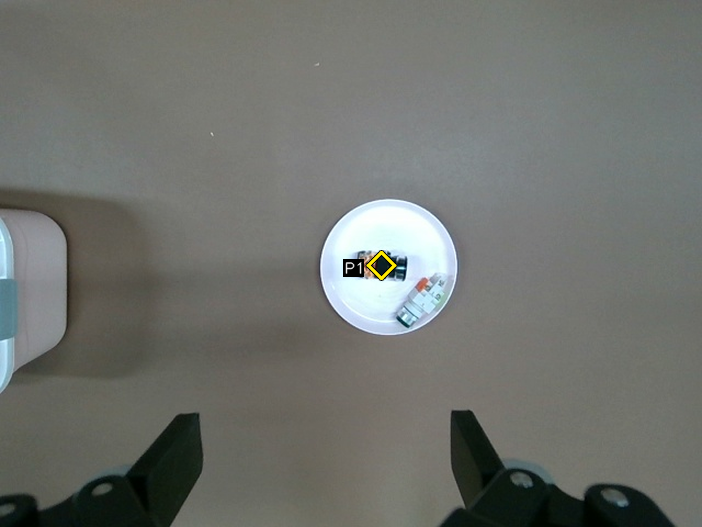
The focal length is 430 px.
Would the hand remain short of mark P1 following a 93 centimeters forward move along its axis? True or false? False
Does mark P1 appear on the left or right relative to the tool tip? Right
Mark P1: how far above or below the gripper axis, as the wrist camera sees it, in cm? Up: 1.3 centimeters
